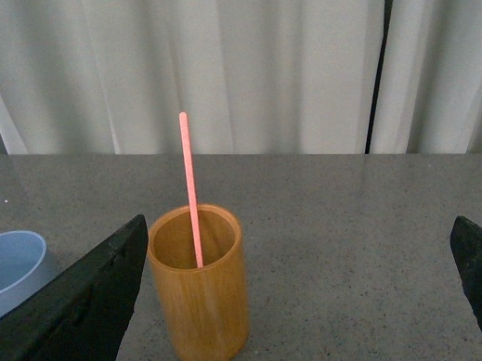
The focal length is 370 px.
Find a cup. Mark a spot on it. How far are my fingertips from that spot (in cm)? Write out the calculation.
Where the fingertips would meet: pixel (290, 226), depth ≈ 10.0 cm
Cup: pixel (201, 300), depth ≈ 28.5 cm
Forward = object depth - fingertip depth = 28.5 - 10.0 = 18.5 cm
Right of the fingertips ≈ -5.4 cm
Down from the fingertips ≈ 9.9 cm
Total distance = sqrt(forward^2 + right^2 + down^2) = sqrt(18.5^2 + (-5.4)^2 + 9.9^2) = 21.7 cm
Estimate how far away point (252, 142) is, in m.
0.658
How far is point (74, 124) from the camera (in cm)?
68.5
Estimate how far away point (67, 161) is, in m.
0.649
